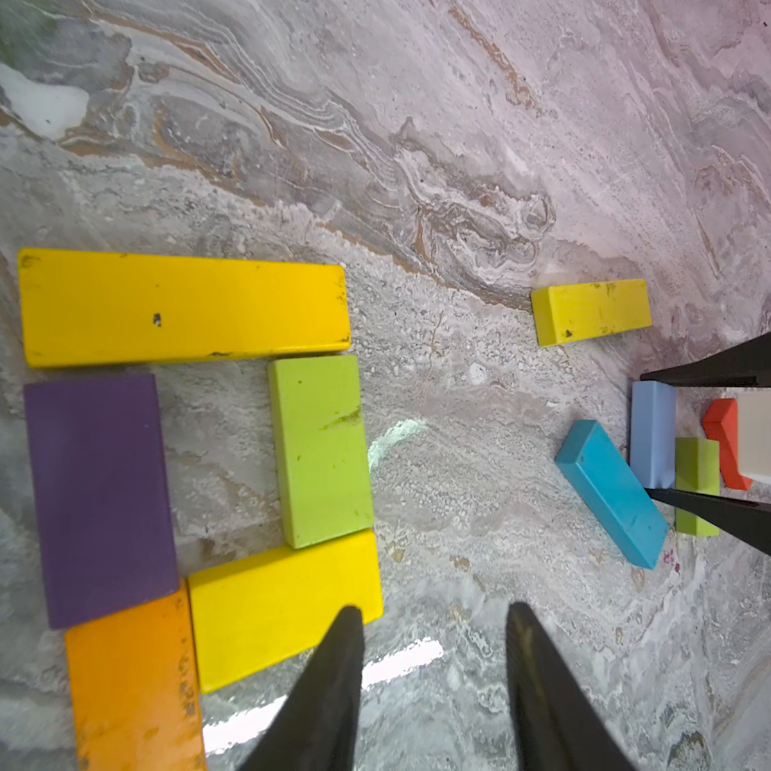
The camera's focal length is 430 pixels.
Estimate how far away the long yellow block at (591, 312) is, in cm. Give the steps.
Actual size ≈ 2.8 cm
Endpoints: (587, 284), (596, 336)
Apparent size = √((596 - 587)² + (336 - 284)²) = 53 px
Depth = focal length × actual size / apparent size = 430 × 2.8 / 53 = 22.7 cm
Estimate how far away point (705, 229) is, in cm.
35.0
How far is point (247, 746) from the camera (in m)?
0.145
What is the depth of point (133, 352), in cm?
12.4
